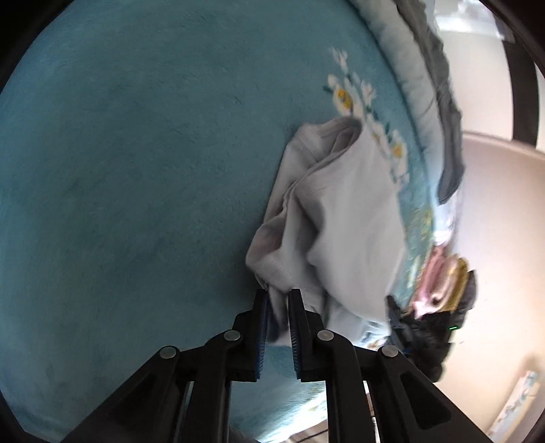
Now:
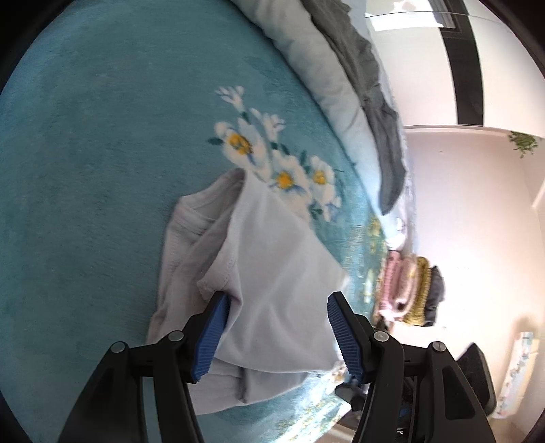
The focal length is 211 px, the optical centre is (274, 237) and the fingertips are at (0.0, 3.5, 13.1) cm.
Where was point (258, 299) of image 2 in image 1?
[356, 236]
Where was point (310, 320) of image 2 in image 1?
[383, 273]
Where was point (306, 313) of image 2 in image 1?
[381, 268]
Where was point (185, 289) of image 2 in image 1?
[297, 208]
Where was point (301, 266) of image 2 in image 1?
[384, 222]
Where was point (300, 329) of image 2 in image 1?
[376, 280]
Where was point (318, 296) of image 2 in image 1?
[390, 257]
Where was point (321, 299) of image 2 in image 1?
[391, 261]
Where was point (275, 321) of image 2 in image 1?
[362, 264]
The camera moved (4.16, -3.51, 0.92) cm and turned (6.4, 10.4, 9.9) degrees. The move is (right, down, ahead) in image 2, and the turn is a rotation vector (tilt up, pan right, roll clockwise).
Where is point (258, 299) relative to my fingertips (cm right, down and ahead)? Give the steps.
Same point in image 1: (356, 236)
Lens distortion: too large to triangulate
Depth by eye ≈ 14.8 cm
Right of the camera ≈ -1.2 cm
Down from the camera ≈ 4.5 cm
From the fingertips = (right, down, depth) - fingertips = (-1.2, 4.5, 14.8) - (0.0, 3.5, 13.1) = (-1.2, 1.0, 1.7) cm
If I closed now, would that point be between the fingertips? maybe
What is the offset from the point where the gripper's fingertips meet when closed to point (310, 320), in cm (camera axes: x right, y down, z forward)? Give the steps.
Same point in image 1: (383, 273)
Lens distortion: too large to triangulate
Depth by eye ≈ 18.4 cm
Right of the camera ≈ 3.3 cm
Down from the camera ≈ 7.7 cm
From the fingertips = (right, down, depth) - fingertips = (3.3, 7.7, 18.4) - (0.0, 3.5, 13.1) = (3.3, 4.2, 5.3) cm
If I closed now, would that point be between the fingertips? no
